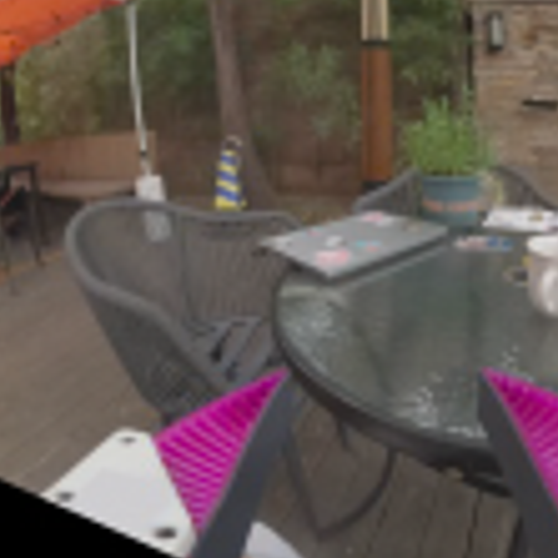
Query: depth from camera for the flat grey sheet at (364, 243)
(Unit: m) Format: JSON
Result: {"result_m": 0.79}
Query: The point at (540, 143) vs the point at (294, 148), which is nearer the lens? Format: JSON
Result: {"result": "point at (540, 143)"}
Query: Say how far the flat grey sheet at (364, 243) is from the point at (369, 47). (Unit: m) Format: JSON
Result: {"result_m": 2.20}
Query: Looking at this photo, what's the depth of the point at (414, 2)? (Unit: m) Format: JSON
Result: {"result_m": 2.65}
